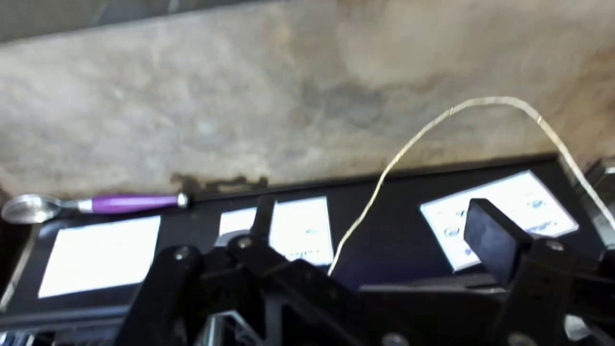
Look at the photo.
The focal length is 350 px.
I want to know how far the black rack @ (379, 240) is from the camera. 27.3 centimetres
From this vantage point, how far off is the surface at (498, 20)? 19.7 centimetres
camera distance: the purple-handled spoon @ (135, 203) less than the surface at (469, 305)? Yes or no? no
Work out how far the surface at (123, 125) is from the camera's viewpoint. 25.0 centimetres
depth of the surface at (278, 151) 28.1 centimetres
